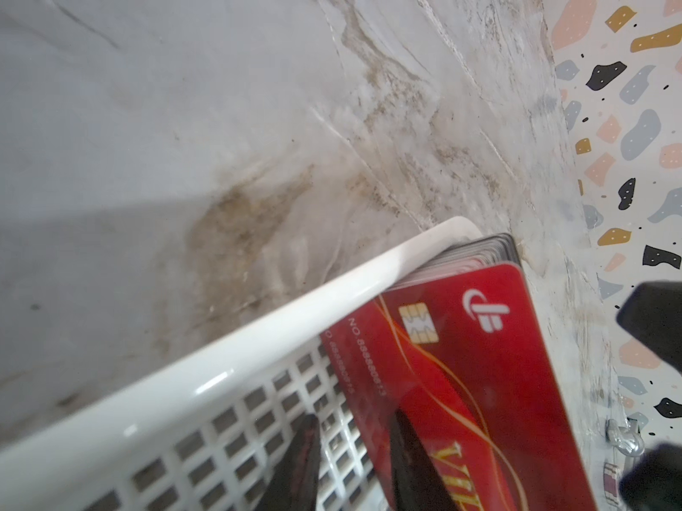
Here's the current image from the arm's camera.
What distance separates the basket seen at (260, 326) from the camera, in cm? Format: JSON
Answer: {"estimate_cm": 5.3}
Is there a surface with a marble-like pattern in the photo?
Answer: Yes, a grey and brown marble-like surface is visible.
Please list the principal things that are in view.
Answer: The photo shows a stack of cards with a red one in front, a white lattice basket, a marbled surface, a terrazzo-patterned surface and dark gripper parts.
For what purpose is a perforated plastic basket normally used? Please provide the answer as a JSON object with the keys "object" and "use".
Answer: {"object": "perforated plastic basket", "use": "holding and organising small items"}
